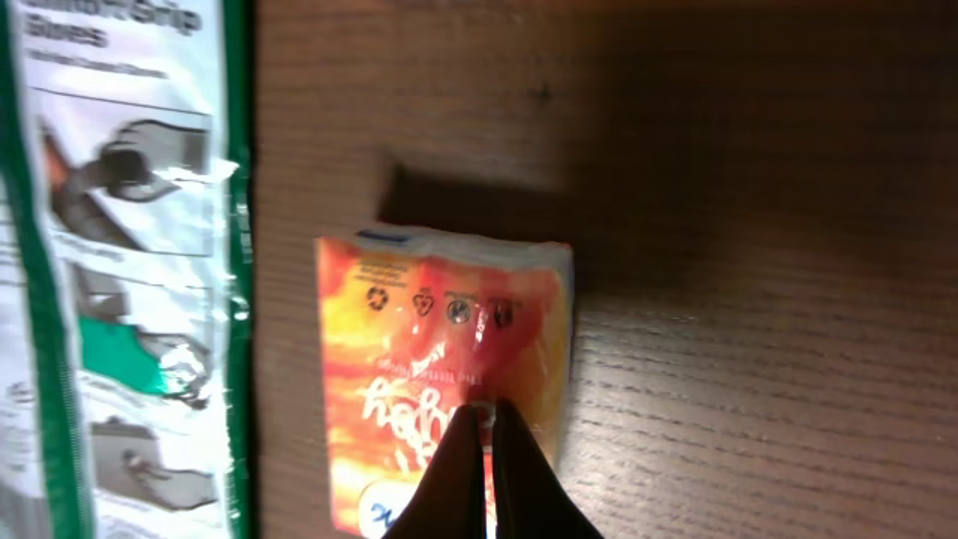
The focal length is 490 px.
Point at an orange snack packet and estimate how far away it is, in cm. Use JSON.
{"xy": [446, 304], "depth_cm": 9.5}
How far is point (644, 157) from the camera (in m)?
0.10
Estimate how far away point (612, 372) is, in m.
0.12
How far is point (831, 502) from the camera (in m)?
0.11
